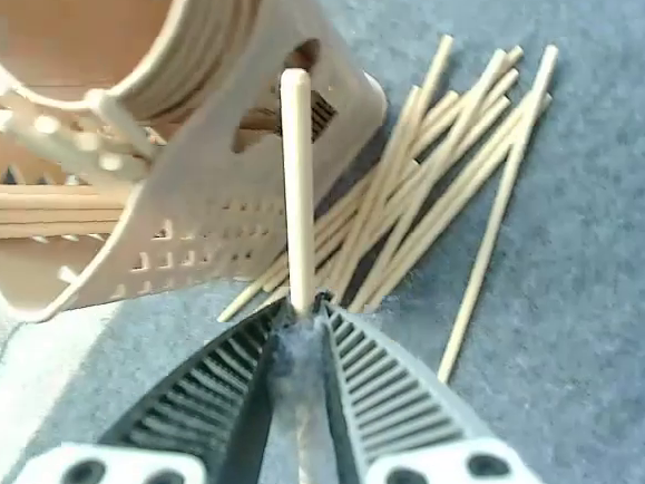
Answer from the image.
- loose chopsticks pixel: (x=446, y=207)
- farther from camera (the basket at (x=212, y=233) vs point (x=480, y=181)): Point (x=480, y=181).
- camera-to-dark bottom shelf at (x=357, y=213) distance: Not visible.
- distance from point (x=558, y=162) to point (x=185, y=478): 25cm.
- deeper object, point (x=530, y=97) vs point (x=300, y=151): Point (x=530, y=97).
